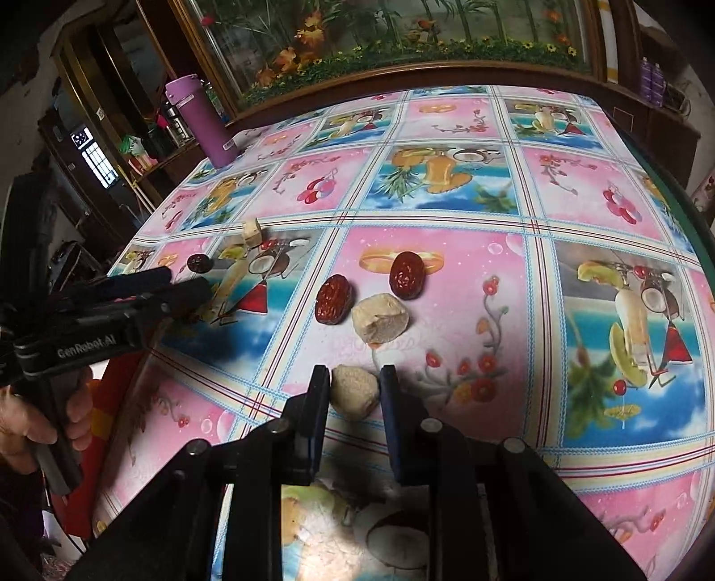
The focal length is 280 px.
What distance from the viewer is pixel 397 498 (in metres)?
0.10

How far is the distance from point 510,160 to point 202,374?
0.32 metres

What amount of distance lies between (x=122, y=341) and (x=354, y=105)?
18.96 inches

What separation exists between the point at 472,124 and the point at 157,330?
41.5 centimetres

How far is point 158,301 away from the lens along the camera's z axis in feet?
0.41

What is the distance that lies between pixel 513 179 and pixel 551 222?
60 millimetres

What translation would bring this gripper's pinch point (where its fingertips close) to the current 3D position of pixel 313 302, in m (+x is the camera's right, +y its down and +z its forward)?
(-0.027, -0.036, 0.042)

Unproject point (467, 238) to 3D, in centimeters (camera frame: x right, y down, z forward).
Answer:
(7.3, -4.1, 16.4)

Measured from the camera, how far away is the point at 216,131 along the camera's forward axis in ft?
1.31

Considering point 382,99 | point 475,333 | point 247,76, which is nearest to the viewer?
point 475,333

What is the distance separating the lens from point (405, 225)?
18.8cm

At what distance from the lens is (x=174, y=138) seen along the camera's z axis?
1243mm

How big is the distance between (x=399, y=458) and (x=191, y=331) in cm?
19.0

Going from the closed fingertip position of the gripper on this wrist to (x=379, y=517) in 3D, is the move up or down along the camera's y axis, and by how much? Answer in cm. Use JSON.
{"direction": "down", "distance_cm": 5.6}

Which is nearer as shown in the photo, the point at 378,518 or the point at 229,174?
the point at 378,518

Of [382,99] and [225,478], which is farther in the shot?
[382,99]

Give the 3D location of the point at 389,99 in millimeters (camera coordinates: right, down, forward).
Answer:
(58, -333, 361)

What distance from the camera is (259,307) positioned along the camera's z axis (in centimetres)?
18.4

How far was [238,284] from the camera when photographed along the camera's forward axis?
0.676 ft

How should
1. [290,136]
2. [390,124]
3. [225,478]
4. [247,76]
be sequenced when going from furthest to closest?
[247,76]
[290,136]
[390,124]
[225,478]

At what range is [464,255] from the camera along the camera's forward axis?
158 mm

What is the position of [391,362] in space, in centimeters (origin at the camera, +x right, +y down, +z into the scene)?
(1.8, 3.0, 13.4)

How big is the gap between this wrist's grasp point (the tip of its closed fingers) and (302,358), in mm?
37

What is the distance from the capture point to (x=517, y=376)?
0.359 feet

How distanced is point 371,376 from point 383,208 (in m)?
0.14

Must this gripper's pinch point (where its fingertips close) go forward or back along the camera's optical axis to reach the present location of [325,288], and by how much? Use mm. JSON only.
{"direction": "forward", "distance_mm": 28}

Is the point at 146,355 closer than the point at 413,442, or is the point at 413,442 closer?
the point at 413,442
